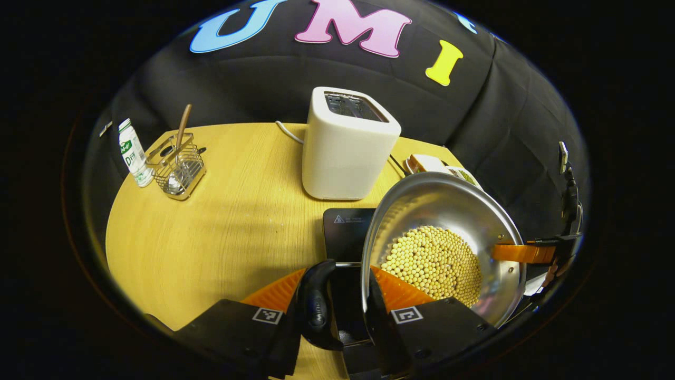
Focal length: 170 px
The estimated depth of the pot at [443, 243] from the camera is 0.206 m.
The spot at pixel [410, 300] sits 0.076 m from the camera.
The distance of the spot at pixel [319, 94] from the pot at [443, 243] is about 0.334 m.
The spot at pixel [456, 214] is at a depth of 0.221 m.
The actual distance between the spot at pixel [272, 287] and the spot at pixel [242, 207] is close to 0.208 m.
